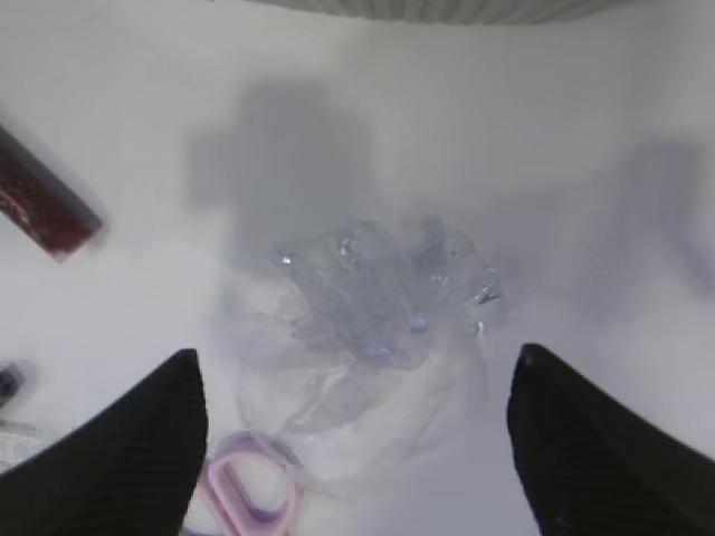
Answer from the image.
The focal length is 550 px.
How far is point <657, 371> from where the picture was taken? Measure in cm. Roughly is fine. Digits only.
17
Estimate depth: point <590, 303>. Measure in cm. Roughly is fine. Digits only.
17
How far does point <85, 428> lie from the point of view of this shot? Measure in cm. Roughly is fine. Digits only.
9
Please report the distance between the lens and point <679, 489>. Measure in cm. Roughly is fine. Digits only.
7
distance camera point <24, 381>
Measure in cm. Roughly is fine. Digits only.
19
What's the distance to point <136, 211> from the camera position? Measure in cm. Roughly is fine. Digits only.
18
